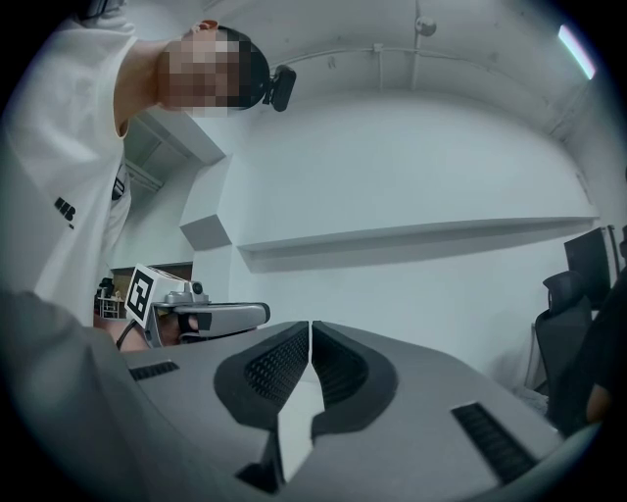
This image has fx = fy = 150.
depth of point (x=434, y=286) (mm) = 690
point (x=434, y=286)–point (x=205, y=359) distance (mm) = 990
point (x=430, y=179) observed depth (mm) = 748
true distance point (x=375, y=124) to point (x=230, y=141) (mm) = 1195
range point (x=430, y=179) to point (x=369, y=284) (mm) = 769
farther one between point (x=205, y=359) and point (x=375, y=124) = point (x=375, y=124)
